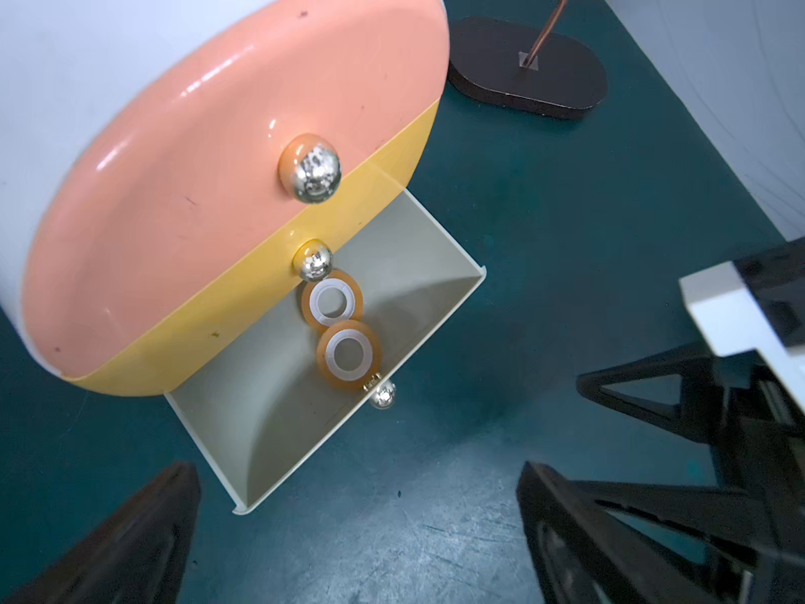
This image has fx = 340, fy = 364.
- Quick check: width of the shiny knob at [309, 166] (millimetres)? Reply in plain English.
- I'd put it at 21 mm.
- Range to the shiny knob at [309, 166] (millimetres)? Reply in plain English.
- 114 mm, roughly.
